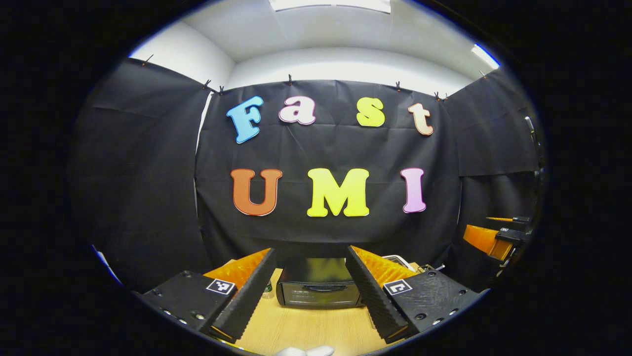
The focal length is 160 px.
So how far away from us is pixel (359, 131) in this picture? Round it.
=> approximately 87 cm
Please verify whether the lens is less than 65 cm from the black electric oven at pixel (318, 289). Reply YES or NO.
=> YES
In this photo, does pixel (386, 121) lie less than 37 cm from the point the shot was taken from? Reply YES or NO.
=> NO
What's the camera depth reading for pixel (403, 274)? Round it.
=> approximately 8 cm
